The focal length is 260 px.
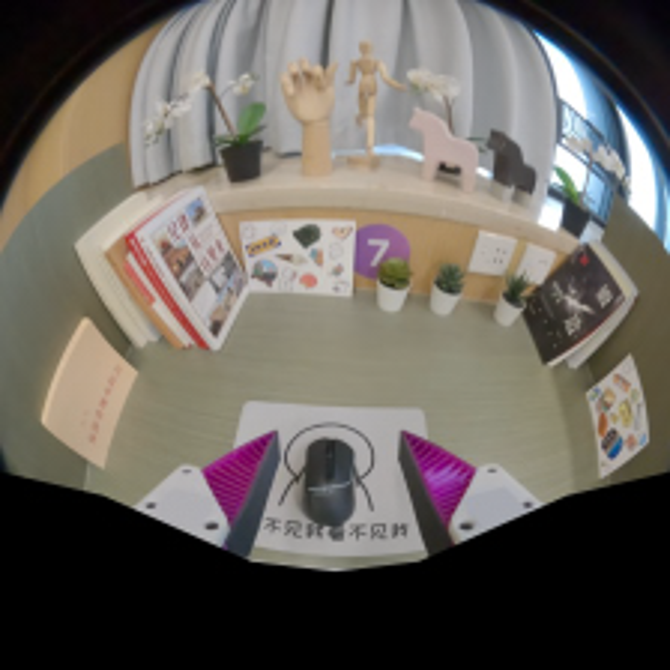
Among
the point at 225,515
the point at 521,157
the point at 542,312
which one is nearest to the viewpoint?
the point at 225,515

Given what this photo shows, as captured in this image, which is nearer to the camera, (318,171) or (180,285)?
(180,285)

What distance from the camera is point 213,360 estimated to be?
15.87 inches

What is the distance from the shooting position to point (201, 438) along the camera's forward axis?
31.4 cm

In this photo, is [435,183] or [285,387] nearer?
[285,387]

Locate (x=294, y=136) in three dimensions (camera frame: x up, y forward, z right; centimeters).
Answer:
(50.0, 51.3, -10.4)

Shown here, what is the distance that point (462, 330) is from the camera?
0.45m

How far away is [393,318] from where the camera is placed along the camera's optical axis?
0.46m

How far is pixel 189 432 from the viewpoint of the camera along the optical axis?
0.32 meters

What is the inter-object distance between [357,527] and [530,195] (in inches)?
26.36

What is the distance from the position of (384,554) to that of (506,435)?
24.6cm

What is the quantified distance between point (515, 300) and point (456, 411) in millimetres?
266

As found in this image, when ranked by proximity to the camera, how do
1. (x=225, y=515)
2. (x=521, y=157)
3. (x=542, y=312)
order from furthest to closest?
(x=542, y=312)
(x=521, y=157)
(x=225, y=515)

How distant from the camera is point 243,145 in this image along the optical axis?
35.1 cm

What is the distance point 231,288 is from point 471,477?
1.533ft

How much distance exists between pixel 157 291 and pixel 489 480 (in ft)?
1.40

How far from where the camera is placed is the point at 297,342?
0.43m

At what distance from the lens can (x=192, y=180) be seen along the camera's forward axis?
1.611 ft

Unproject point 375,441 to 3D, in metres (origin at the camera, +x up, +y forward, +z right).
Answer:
(-0.140, 0.320, 0.052)

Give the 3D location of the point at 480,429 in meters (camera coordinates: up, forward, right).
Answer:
(-0.138, 0.321, 0.210)

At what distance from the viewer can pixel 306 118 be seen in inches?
12.43

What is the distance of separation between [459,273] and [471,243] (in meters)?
0.06
